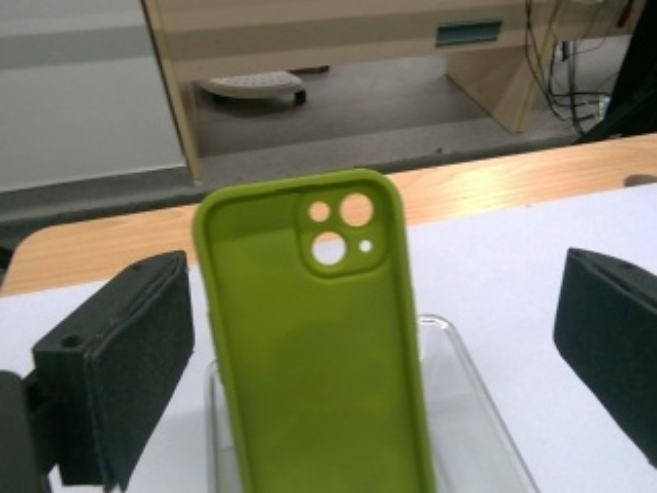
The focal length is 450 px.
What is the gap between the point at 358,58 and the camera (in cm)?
134.5

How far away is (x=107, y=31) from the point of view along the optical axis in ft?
3.576

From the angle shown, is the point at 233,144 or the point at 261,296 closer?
the point at 261,296

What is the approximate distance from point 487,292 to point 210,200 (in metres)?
0.206

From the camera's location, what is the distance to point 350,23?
4.144 feet

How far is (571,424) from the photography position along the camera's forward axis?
0.229 metres

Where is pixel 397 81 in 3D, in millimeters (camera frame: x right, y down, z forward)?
(305, -735, 1976)

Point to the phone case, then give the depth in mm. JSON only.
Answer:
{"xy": [319, 339], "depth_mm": 173}

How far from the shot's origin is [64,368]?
61 mm

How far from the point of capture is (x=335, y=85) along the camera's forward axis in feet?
6.439

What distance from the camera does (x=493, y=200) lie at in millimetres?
397

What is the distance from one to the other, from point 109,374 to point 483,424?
13.5cm

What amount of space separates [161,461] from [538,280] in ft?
0.828

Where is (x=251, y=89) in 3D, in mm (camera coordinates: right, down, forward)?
(-300, -611, 1727)

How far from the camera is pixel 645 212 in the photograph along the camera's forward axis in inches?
13.68

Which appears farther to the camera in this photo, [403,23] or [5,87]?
[403,23]

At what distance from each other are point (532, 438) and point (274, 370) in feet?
0.469

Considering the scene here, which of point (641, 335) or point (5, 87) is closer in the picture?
point (641, 335)
